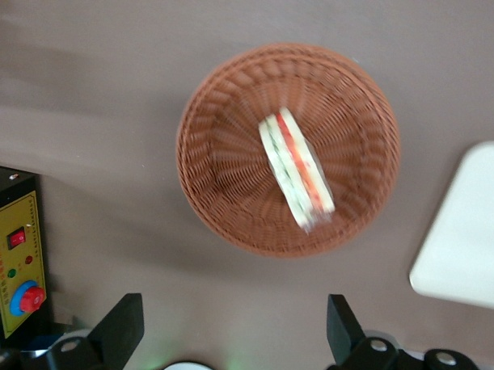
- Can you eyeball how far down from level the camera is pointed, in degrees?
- 68 degrees
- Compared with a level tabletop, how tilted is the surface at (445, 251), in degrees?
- 0 degrees
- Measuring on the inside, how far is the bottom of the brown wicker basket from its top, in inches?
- 2in
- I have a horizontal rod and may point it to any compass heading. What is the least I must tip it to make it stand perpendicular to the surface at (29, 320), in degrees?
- 1 degree
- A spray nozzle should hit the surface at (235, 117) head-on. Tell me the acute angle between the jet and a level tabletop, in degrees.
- 88 degrees
